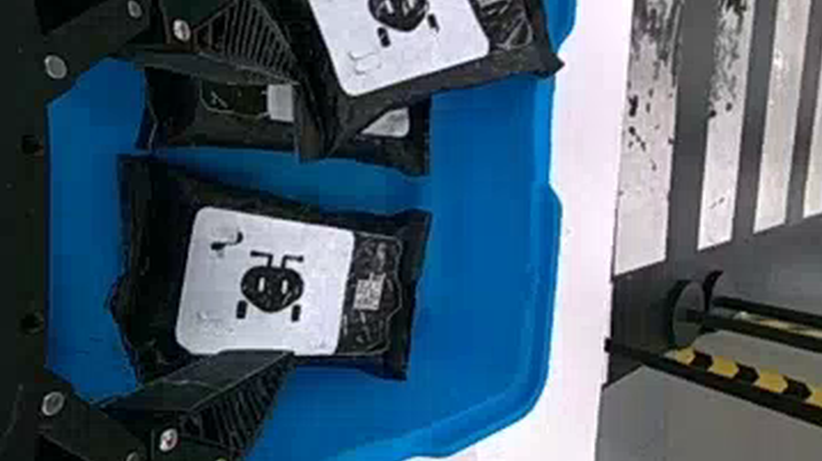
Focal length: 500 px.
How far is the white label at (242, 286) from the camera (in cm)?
19.9
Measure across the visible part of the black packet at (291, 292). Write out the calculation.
Real size: about 12.1 cm
Edges: (127, 266), (412, 312)
Apparent size = sqrt((412 - 127)^2 + (312 - 266)^2) = 289 px
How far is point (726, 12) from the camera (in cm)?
222.4
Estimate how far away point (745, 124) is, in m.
2.532
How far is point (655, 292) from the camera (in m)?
2.131
